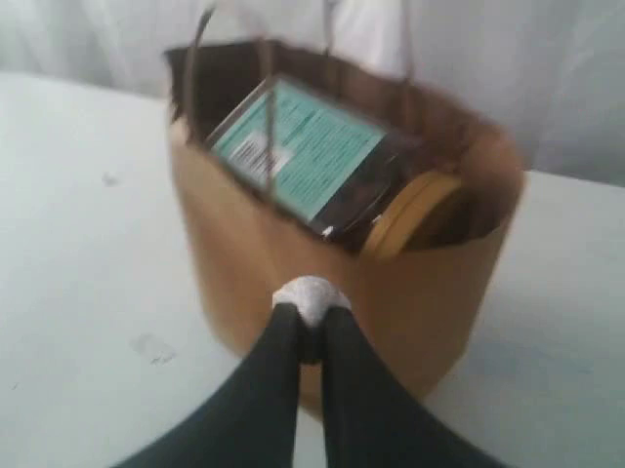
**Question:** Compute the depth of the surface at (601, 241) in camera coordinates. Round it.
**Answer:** 0.53m

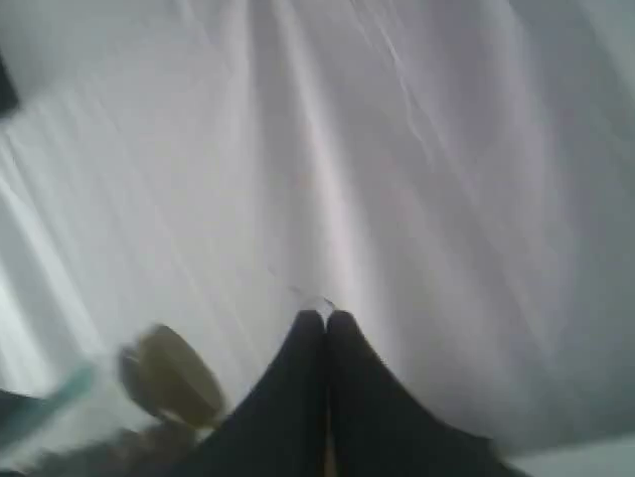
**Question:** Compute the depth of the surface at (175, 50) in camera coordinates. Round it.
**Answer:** 0.78m

